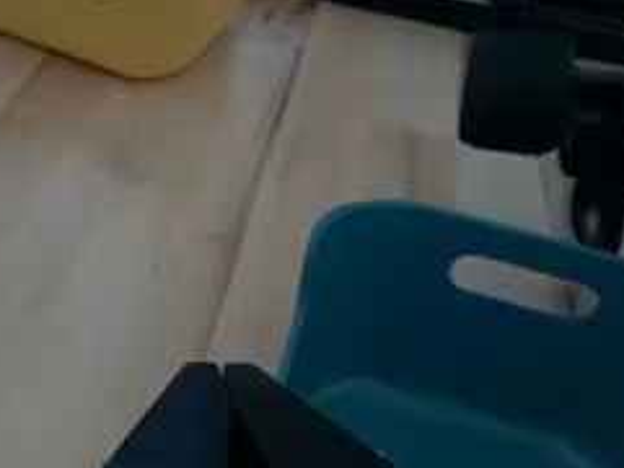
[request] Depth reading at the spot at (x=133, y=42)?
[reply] About 43.5 cm.
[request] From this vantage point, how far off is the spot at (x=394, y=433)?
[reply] About 31.0 cm.
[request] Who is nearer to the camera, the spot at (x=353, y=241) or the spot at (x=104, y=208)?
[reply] The spot at (x=353, y=241).
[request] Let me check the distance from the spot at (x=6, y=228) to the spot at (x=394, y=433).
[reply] About 18.0 cm.
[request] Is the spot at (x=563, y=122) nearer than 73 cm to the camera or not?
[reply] Yes.
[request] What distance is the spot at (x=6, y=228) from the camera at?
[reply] About 34.7 cm.
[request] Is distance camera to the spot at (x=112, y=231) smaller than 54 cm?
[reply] Yes.
